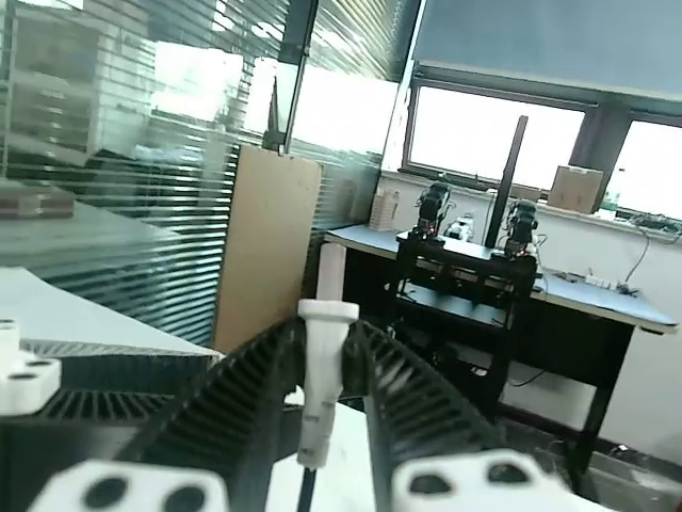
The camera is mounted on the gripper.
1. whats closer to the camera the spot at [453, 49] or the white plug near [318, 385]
the white plug near [318, 385]
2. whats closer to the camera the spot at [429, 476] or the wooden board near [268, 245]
the spot at [429, 476]
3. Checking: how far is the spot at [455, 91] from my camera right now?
247.1 centimetres
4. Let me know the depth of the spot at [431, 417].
9.2 centimetres
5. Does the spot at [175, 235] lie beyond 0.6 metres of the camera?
yes
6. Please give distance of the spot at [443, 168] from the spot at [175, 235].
173.7 centimetres
